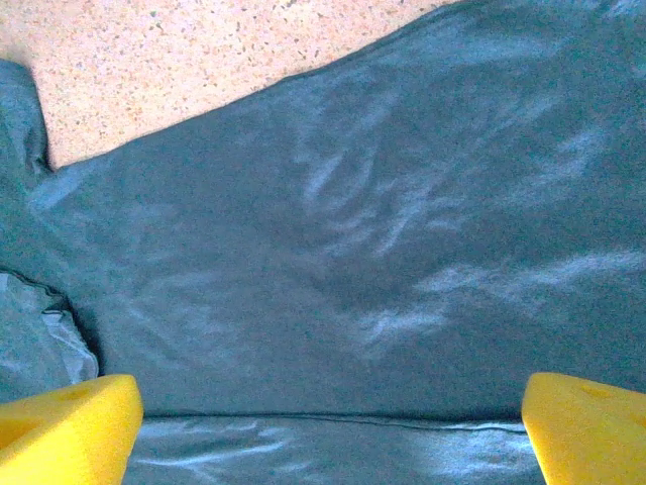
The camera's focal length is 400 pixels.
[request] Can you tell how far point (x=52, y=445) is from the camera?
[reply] Depth: 6.7cm.
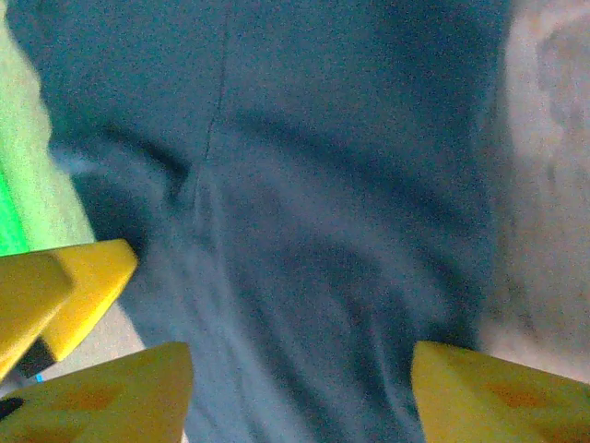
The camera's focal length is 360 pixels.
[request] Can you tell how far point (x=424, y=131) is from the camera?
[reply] Depth: 8.8cm.
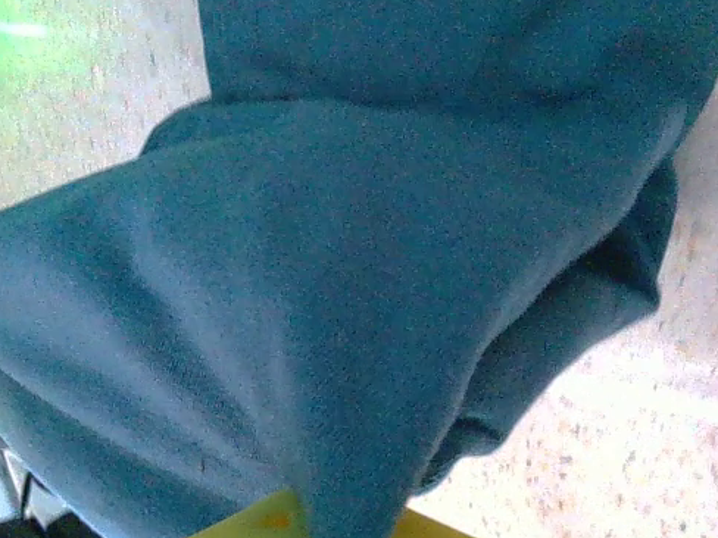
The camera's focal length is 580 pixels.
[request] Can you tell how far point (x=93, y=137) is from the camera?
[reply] Depth: 38.6cm.
